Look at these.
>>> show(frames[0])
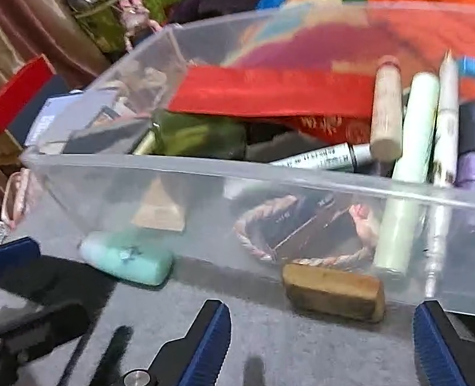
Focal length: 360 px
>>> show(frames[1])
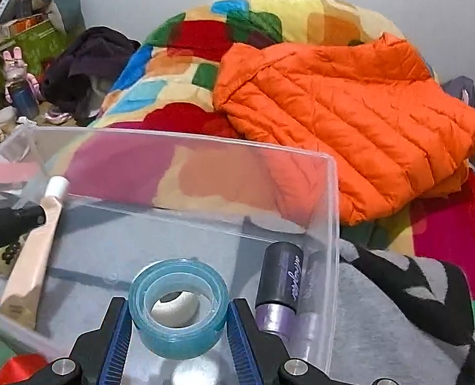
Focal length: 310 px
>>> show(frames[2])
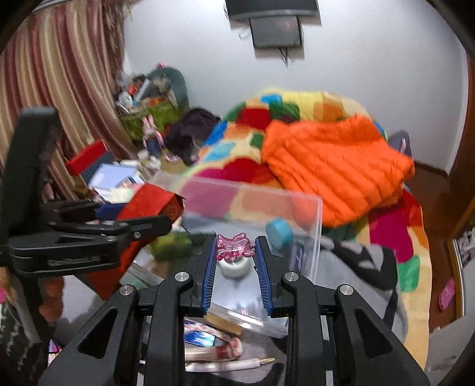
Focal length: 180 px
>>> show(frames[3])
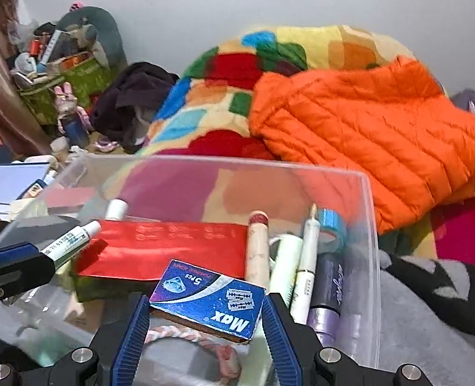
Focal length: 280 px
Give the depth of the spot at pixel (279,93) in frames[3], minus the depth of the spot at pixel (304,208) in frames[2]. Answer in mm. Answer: 314 mm
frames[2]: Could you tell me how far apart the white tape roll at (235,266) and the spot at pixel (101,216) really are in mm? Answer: 159 mm
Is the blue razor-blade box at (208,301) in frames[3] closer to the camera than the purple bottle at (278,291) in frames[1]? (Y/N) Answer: Y
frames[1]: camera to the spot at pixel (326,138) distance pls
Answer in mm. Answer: 420 mm
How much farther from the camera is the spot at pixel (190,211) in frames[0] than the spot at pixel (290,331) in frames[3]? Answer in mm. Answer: 59 mm
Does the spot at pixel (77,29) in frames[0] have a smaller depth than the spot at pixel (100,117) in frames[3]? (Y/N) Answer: N
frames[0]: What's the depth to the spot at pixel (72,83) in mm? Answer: 1725 mm
